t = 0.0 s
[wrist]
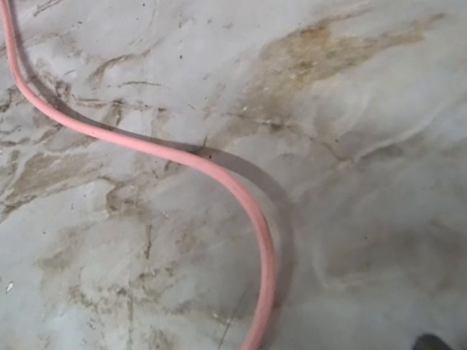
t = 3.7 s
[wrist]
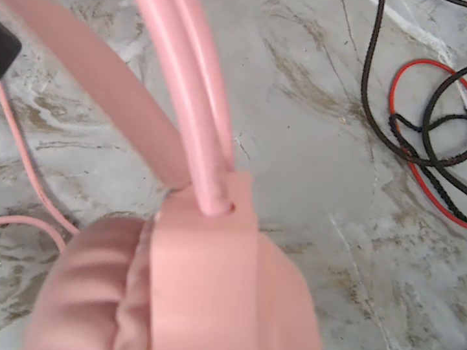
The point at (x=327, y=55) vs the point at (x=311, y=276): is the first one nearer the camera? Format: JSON {"estimate": false}
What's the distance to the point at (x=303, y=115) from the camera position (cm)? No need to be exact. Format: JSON {"estimate_cm": 32}
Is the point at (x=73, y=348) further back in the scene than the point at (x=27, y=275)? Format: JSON {"estimate": false}
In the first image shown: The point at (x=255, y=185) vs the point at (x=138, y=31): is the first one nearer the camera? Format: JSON {"estimate": true}
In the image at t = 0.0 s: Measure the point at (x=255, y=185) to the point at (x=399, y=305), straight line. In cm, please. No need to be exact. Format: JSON {"estimate_cm": 5}
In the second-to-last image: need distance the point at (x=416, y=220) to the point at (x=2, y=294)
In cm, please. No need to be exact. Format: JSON {"estimate_cm": 16}
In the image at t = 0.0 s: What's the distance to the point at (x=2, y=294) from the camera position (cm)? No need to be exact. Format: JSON {"estimate_cm": 18}
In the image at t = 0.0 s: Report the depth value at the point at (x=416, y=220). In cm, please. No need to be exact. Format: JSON {"estimate_cm": 12}
